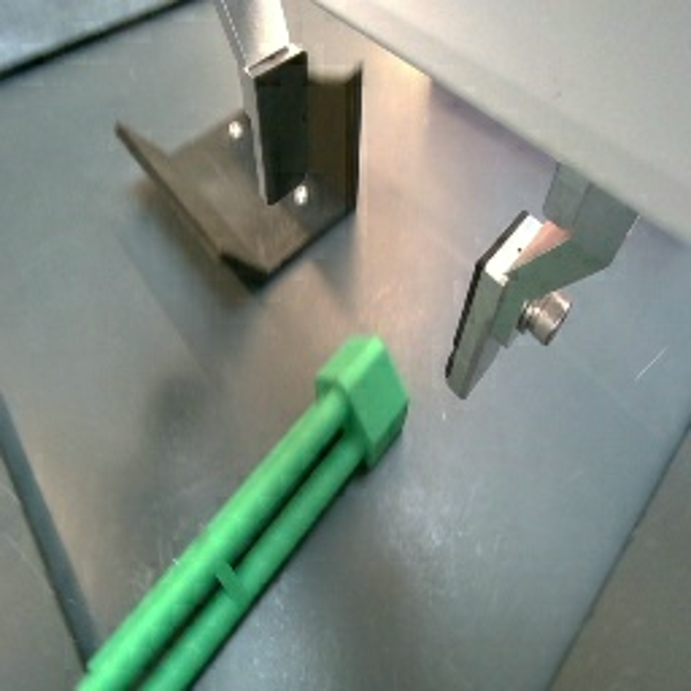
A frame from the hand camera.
Of pixel (265, 319) and pixel (462, 581), which sits deeper in the scene?
Answer:
pixel (265, 319)
From the camera, how far is pixel (36, 171)?
Answer:
12 inches
Pixel (93, 241) is how far from the camera?
Answer:
11 inches
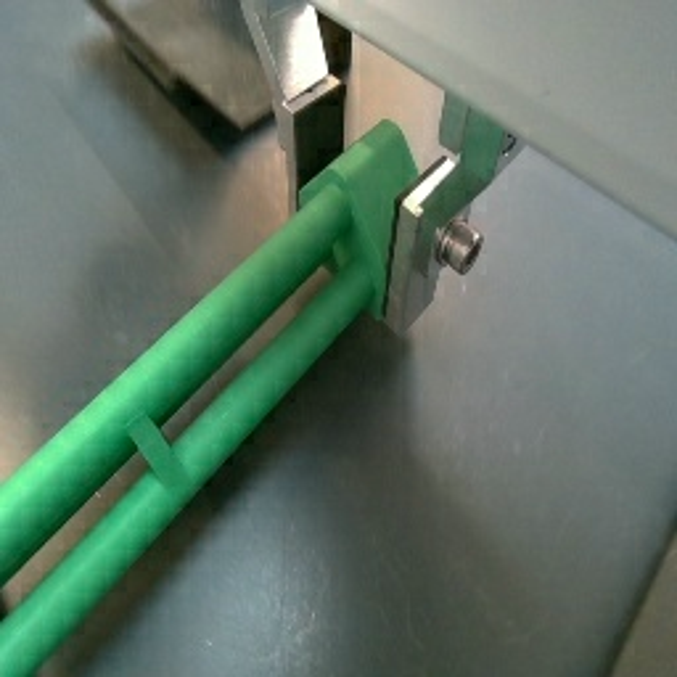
Of pixel (625, 157) and pixel (604, 527), which sits deeper in the scene?
Answer:
pixel (604, 527)
From the camera, how far is pixel (466, 366)?
Answer:
6 inches
Pixel (448, 448) is how far from the camera?
Answer:
5 inches
